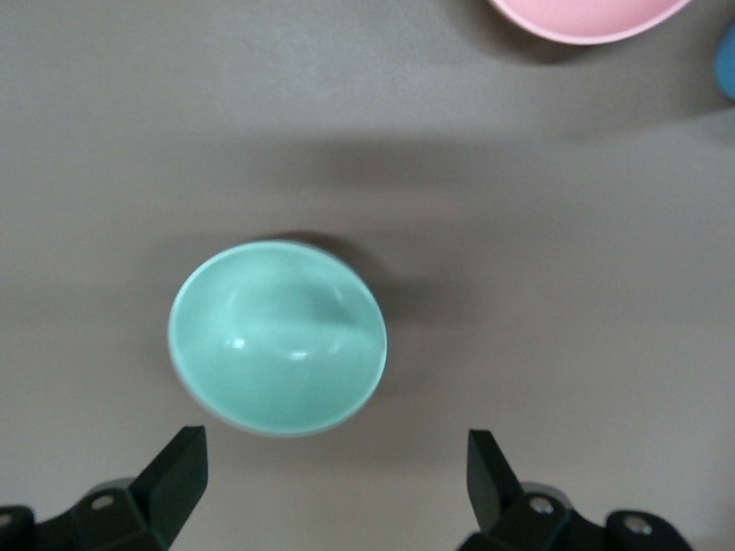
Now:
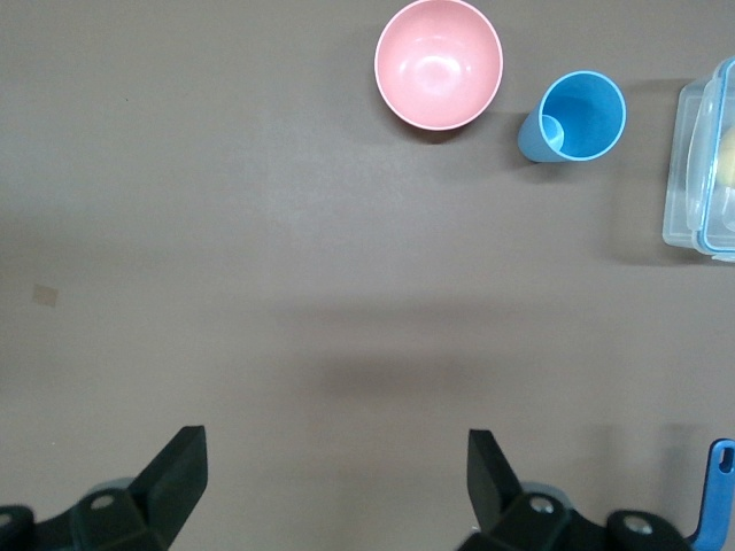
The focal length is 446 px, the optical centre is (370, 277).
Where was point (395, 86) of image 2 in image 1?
out of view
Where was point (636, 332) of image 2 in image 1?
out of view
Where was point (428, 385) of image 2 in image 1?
hidden
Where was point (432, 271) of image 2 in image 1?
[517, 296]
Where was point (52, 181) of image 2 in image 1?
out of view
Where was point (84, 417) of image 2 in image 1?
out of view
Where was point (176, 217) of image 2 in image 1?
[68, 202]
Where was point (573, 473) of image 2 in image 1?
out of view
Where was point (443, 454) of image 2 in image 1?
hidden
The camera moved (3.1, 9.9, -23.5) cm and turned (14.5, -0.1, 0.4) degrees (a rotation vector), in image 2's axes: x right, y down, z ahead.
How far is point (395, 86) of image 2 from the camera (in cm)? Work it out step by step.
In image 1: out of view, so can't triangulate
Depth ≈ 49.4 cm
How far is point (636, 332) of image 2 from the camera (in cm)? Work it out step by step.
In image 1: out of view, so can't triangulate
Depth ≈ 54.6 cm
